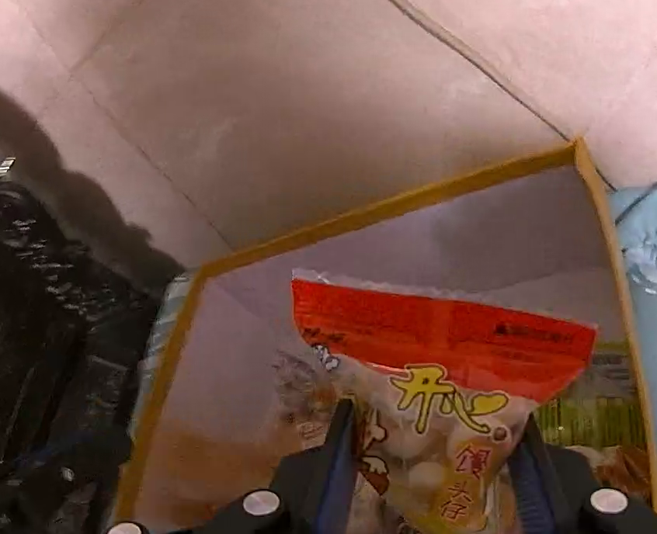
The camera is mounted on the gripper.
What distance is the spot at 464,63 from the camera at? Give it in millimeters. I'd estimate 290 millimeters.
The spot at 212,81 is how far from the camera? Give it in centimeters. Around 34.8 centimeters.
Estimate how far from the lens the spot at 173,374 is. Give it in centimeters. The camera is 36.0 centimeters from the spot at 173,374.
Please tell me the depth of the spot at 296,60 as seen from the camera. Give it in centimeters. Depth: 32.0 centimeters.
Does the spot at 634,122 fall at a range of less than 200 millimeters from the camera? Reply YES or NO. NO.
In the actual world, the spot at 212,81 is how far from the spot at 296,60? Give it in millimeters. The distance is about 73 millimeters.
